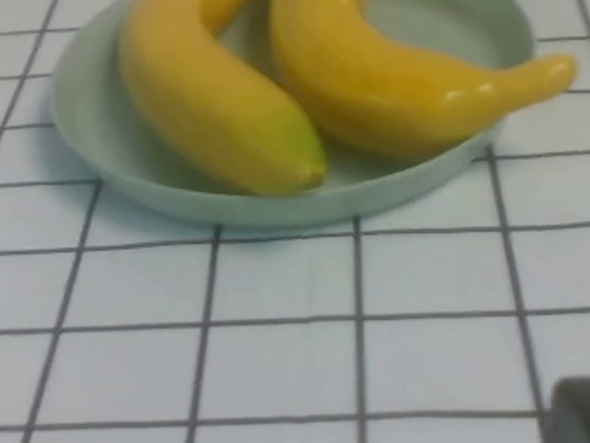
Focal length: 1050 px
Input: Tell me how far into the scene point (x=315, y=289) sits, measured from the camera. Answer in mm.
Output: 349 mm.
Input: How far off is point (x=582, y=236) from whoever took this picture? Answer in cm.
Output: 36.1 cm.
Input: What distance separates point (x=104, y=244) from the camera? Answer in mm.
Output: 374 mm.
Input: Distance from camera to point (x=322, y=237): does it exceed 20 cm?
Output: Yes.
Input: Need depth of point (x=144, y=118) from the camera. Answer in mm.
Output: 423 mm.
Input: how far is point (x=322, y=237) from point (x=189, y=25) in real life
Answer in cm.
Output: 10.0 cm.
